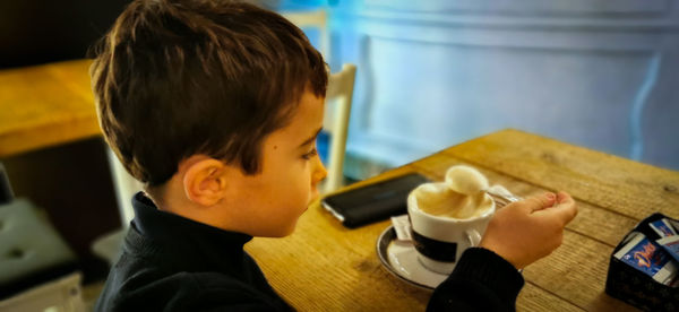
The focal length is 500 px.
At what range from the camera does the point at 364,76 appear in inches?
104

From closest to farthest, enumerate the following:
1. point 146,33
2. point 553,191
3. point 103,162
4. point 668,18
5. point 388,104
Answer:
point 146,33 → point 553,191 → point 668,18 → point 103,162 → point 388,104

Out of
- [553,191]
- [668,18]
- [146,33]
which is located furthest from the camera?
[668,18]

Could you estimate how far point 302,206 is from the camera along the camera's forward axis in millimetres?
621

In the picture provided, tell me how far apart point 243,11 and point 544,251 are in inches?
17.7

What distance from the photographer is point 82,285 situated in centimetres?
197

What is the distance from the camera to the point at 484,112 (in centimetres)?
231

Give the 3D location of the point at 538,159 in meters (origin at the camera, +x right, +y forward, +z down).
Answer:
(0.40, 1.01, 0.01)

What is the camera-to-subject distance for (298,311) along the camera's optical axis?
23.4 inches

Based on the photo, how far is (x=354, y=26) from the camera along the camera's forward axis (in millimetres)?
2570

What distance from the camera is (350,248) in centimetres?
72

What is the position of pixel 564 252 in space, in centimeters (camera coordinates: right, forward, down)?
(31, 70, 14)

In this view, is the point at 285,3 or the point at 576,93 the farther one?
the point at 285,3

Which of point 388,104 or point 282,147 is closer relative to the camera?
point 282,147

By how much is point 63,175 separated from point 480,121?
1.80 m

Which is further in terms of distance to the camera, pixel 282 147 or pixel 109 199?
pixel 109 199

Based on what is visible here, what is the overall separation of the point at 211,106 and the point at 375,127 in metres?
2.24

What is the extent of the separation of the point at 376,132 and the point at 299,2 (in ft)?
2.72

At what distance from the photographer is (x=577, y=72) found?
200 centimetres

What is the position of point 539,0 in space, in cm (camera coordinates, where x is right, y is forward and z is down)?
(79, 198, -62)

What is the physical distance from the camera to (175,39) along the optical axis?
505 millimetres

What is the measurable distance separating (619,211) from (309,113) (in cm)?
55

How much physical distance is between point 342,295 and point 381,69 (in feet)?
6.82
